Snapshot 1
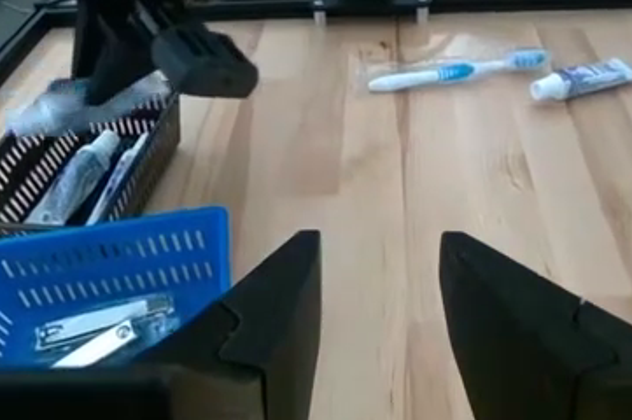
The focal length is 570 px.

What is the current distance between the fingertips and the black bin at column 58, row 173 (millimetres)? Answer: 395mm
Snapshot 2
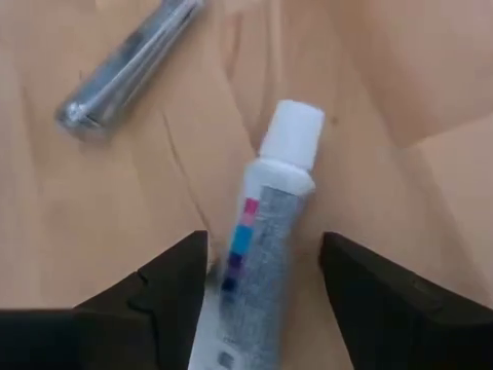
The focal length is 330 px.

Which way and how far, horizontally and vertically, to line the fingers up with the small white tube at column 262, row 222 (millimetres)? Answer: 4mm left, then 11mm up
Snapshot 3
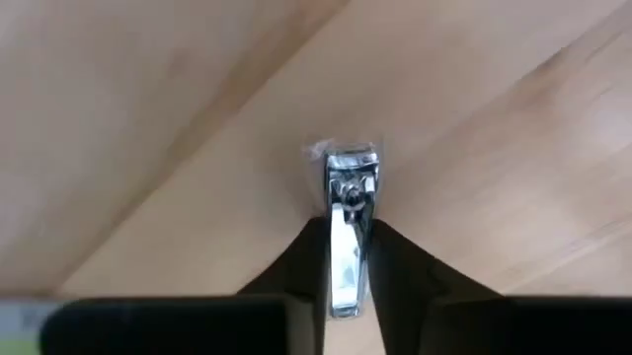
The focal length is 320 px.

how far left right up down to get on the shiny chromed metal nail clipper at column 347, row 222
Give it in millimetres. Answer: 1mm left, then 7mm up
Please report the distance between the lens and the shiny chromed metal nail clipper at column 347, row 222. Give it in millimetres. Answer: 104mm
